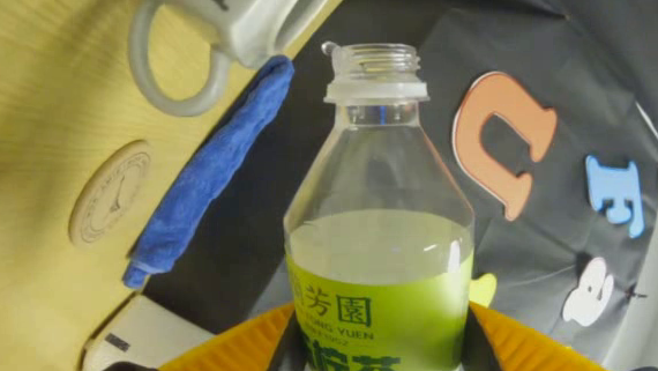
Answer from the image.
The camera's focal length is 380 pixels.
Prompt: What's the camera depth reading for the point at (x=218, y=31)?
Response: Roughly 9.0 centimetres from the viewpoint.

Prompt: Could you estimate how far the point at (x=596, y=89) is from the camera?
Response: Estimated at 95.0 centimetres.

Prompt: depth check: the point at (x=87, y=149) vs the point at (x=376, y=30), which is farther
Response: The point at (x=376, y=30), I'd say.

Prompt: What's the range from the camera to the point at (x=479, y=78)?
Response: 76.4 centimetres, roughly.

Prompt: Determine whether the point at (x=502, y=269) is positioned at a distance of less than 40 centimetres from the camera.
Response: nope

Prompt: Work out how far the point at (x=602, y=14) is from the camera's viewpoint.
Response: 78.7 centimetres or so.

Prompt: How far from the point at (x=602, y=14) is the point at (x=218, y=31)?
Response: The distance is about 121.8 centimetres.

